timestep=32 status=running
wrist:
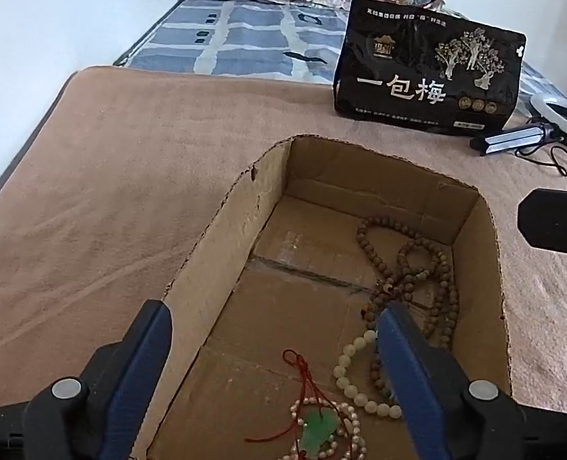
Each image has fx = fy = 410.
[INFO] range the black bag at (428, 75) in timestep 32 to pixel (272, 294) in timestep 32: 13.2 inches.
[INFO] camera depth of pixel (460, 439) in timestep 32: 2.5 inches.
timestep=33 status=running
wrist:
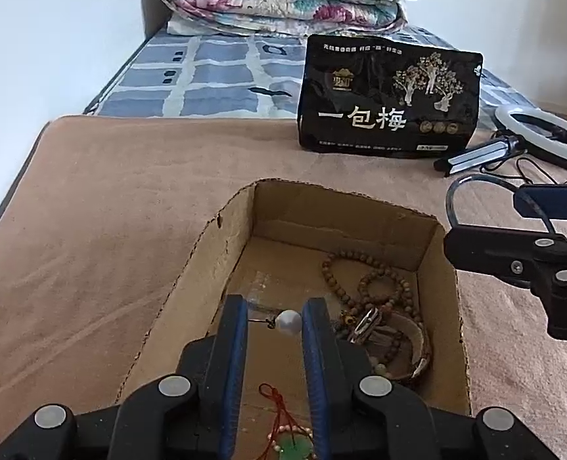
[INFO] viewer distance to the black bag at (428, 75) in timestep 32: 17.3 inches.
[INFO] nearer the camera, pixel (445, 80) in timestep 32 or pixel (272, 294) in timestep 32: Pixel (272, 294) in timestep 32.
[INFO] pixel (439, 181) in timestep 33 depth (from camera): 19.0 inches.
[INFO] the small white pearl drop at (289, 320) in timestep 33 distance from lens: 4.9 inches.
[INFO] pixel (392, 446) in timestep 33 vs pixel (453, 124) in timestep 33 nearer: Pixel (392, 446) in timestep 33.
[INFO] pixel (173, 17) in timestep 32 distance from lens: 32.4 inches.
